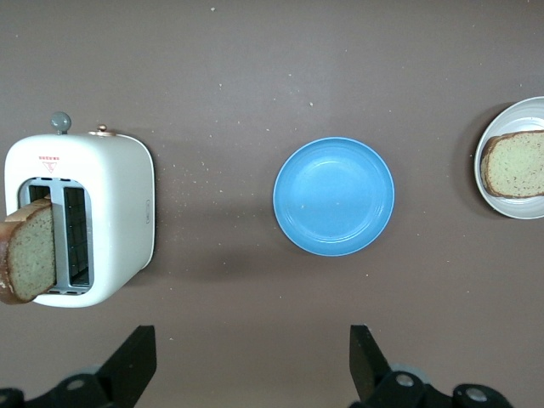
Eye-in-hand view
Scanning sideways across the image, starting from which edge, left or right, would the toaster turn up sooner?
left
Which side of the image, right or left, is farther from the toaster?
right
